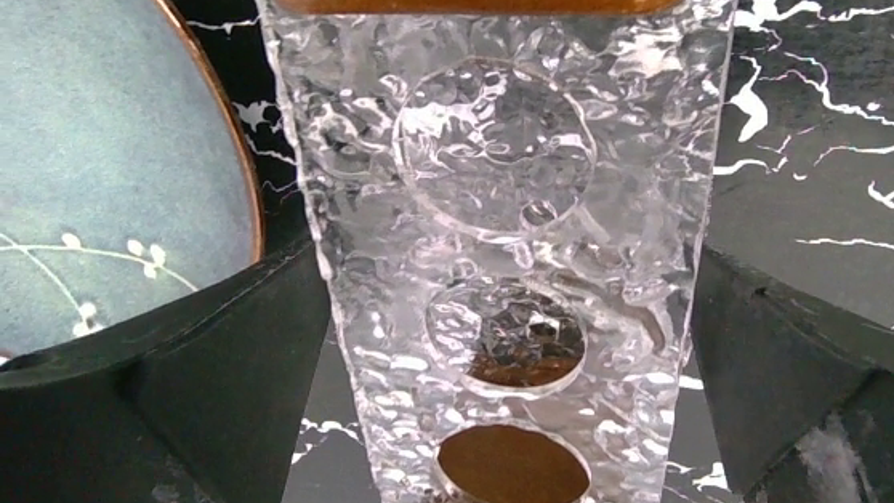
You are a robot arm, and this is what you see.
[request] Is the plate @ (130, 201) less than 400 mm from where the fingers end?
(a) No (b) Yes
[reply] (b) Yes
